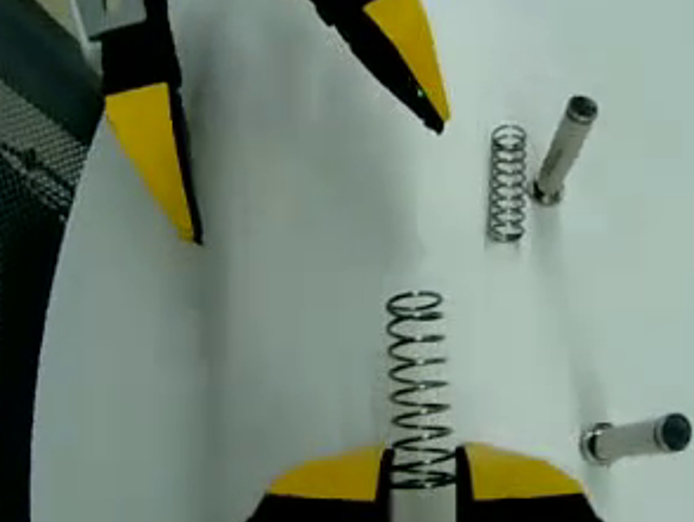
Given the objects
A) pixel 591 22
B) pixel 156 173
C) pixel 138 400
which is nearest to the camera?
pixel 156 173

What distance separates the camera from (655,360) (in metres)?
0.171

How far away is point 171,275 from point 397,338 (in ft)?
0.329

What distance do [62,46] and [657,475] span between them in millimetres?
353

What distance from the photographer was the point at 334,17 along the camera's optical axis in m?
0.159

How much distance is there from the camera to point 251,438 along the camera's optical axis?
0.584 feet

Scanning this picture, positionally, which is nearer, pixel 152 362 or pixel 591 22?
pixel 152 362

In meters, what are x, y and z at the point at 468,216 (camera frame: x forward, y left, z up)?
(0.204, -0.051, 0.019)

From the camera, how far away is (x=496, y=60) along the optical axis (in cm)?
23.7

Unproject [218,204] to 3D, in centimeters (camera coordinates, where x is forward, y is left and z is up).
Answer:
(21.8, 5.8, 2.4)

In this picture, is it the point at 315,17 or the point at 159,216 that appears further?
the point at 315,17

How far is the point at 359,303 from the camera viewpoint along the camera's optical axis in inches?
7.65

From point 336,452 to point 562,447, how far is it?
0.083 m

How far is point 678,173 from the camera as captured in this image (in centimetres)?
20.2

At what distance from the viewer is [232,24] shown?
0.266 metres

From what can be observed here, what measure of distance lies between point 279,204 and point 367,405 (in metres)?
0.092

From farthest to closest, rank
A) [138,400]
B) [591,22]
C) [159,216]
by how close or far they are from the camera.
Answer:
1. [591,22]
2. [159,216]
3. [138,400]

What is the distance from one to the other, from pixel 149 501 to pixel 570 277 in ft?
0.634

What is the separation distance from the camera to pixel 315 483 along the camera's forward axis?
0.286 ft

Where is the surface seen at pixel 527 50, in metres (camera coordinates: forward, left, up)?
(0.239, -0.096, 0.114)

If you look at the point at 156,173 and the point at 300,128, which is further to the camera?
the point at 300,128

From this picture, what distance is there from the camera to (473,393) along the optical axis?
176mm

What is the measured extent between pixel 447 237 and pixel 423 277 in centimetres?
2.0
